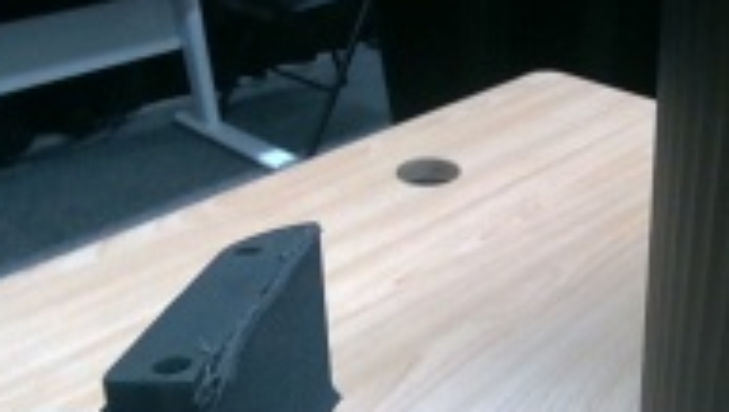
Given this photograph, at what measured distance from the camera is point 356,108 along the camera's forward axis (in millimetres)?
2421

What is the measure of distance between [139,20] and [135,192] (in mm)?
428

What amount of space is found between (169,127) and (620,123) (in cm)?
190.4

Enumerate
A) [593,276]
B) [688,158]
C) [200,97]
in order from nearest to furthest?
[688,158], [593,276], [200,97]

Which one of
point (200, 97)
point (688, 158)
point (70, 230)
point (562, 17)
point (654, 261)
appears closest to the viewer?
point (688, 158)

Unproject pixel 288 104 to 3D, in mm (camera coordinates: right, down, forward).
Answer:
(-206, -287, 2498)

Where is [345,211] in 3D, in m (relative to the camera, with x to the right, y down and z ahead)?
(-0.011, 0.005, 0.599)

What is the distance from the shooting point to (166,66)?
2488 millimetres

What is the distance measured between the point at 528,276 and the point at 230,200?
0.766 ft

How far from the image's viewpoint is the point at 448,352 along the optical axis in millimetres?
449

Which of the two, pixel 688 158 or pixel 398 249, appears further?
pixel 398 249

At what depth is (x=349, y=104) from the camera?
244.3 centimetres

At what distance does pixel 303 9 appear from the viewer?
2.016m

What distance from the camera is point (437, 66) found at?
176.7cm

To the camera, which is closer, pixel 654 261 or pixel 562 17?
pixel 654 261

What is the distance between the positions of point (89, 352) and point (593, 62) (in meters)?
1.331

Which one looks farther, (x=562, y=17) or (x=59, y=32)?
(x=59, y=32)

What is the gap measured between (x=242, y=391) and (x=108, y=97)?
8.050 feet

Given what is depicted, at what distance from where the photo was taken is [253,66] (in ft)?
8.441

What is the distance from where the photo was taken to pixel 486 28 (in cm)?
160.1

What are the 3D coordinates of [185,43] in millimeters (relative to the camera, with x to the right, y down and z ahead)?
(-441, -409, 2264)

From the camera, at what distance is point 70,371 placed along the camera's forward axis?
46.4 cm

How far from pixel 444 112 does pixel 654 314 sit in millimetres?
506
